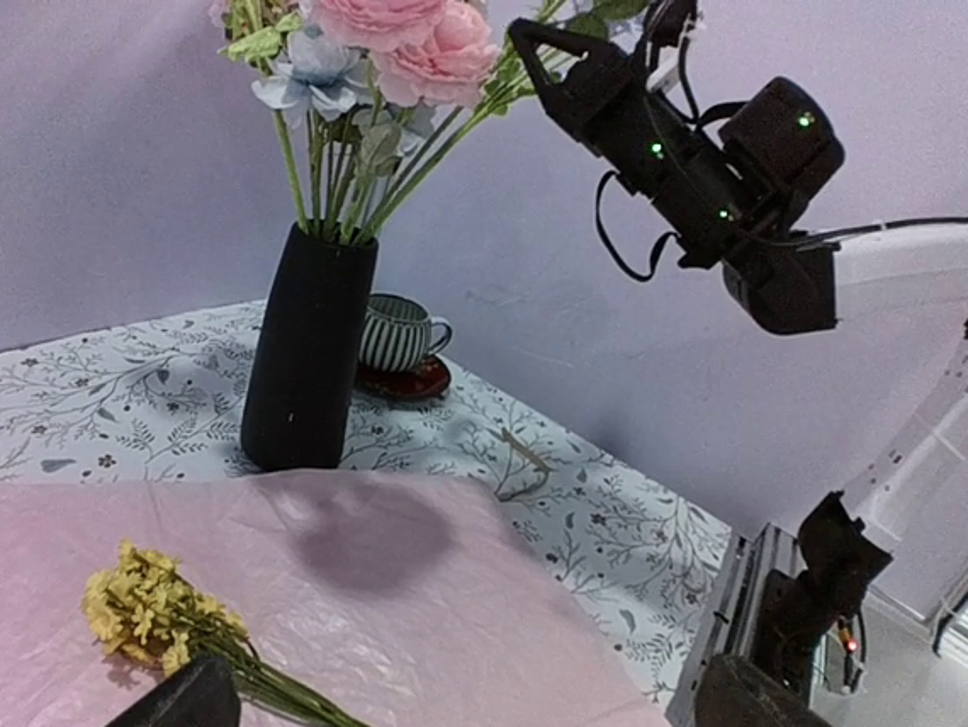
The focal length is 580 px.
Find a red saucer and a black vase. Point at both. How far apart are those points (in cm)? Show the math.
Red saucer: at (408, 386), depth: about 68.1 cm
Black vase: at (318, 304), depth: about 42.6 cm
Difference in the image plane: about 7.2 cm
Depth difference = 68.1 - 42.6 = 25.5 cm
Straight-line distance = sqrt(difference in the image plane^2 + depth difference^2) = sqrt(7.2^2 + 25.5^2) = 26.5 cm
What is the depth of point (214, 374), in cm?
59.3
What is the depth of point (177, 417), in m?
0.511
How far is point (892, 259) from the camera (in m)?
0.307
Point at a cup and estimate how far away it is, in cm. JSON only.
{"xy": [396, 340], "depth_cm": 66.2}
